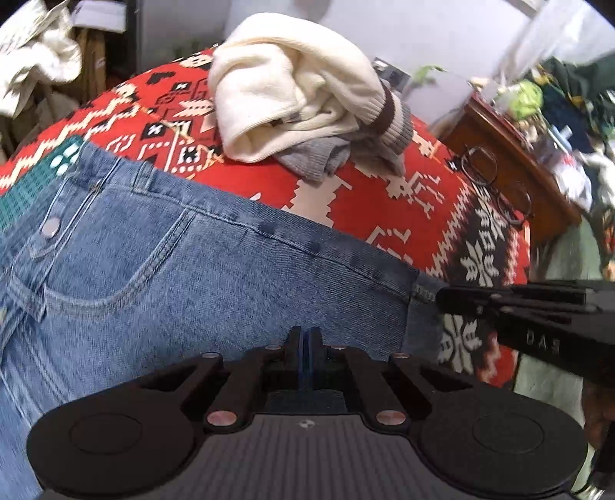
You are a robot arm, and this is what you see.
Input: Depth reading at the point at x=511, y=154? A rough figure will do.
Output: Roughly 0.60 m.
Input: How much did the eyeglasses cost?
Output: Can't tell from the photo.
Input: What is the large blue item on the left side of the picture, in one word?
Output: Jeans
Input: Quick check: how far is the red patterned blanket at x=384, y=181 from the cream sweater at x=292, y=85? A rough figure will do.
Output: Roughly 0.13 m.
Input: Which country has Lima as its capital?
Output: Lima is the capital of Peru.
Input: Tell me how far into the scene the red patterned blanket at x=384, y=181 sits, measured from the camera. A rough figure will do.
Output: Roughly 0.28 m.
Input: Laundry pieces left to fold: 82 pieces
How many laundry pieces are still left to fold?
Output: 82 pieces
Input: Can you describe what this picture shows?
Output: A black gripper is holding the edge of a piece of blue denim clothing on a red patterned cloth, with a bundled cream garment and other clutter behind it.
